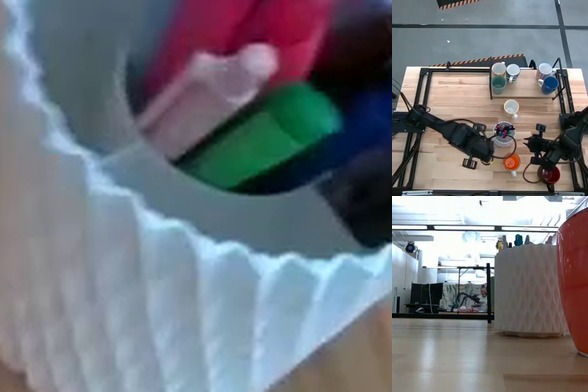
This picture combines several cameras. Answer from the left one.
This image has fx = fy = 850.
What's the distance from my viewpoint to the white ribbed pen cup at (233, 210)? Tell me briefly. The white ribbed pen cup at (233, 210) sits about 198 millimetres away.
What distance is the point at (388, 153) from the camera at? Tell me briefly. I'd estimate 188 millimetres.
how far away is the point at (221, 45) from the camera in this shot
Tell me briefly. I'd estimate 188 millimetres.
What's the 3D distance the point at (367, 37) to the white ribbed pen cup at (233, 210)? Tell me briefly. It comes to 48 millimetres.
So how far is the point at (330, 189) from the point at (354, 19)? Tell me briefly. Roughly 38 millimetres.
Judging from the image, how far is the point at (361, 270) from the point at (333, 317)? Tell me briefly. ~26 millimetres
